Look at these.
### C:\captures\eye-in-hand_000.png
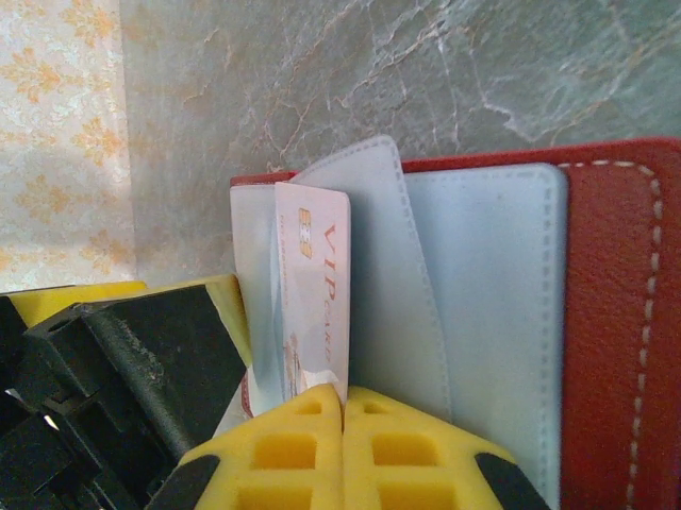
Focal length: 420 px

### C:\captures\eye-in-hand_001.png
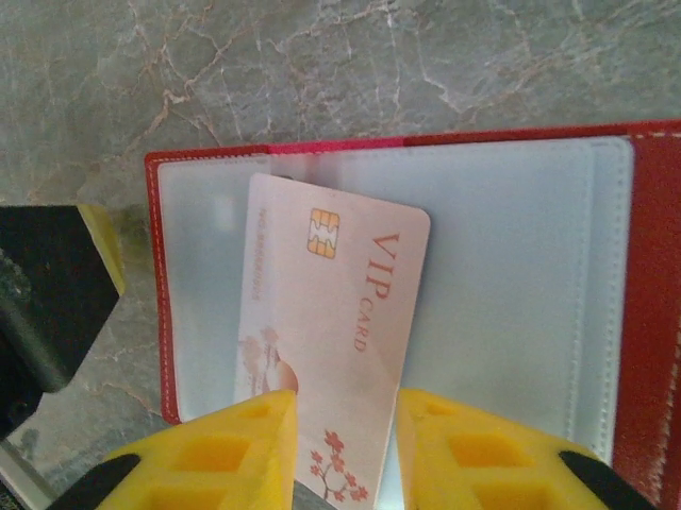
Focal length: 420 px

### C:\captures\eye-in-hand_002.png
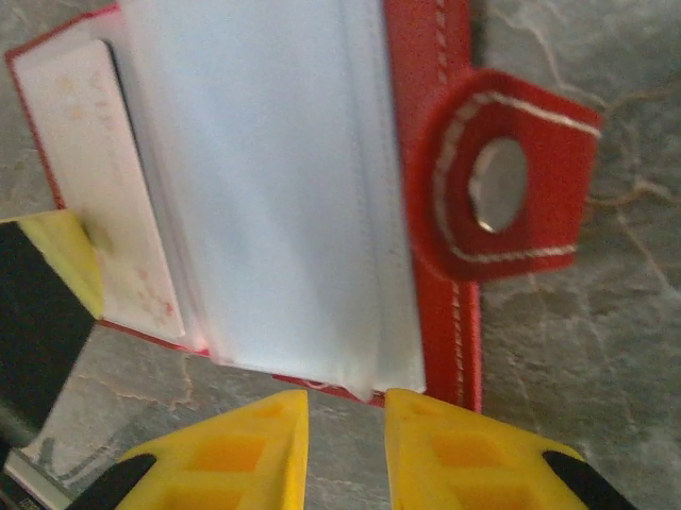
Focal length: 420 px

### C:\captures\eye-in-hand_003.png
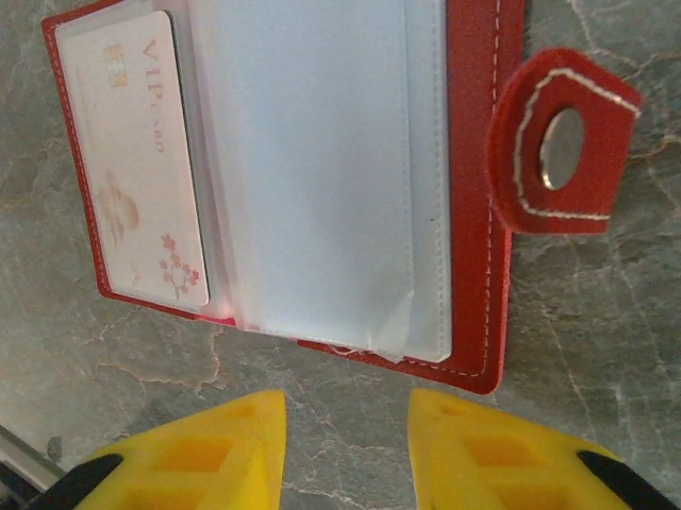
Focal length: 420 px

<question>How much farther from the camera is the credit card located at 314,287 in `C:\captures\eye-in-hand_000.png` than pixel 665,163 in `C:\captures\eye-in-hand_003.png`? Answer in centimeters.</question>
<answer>2.7</answer>
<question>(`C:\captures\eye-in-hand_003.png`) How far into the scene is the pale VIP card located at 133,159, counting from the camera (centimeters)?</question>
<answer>13.3</answer>
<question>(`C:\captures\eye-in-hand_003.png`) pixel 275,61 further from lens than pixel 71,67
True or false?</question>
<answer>False.</answer>
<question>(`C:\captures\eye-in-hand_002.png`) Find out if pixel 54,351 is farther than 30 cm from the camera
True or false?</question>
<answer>False.</answer>
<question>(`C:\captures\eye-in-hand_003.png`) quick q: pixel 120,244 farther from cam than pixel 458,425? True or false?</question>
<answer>True.</answer>
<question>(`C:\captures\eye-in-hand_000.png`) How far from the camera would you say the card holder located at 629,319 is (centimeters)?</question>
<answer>5.1</answer>
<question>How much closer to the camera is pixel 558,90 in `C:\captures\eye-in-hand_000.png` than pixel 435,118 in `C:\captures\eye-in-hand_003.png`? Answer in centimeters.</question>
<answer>2.4</answer>
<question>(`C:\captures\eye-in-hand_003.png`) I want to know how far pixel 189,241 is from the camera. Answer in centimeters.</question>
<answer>13.0</answer>
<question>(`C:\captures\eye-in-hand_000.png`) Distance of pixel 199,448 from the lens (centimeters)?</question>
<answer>6.6</answer>
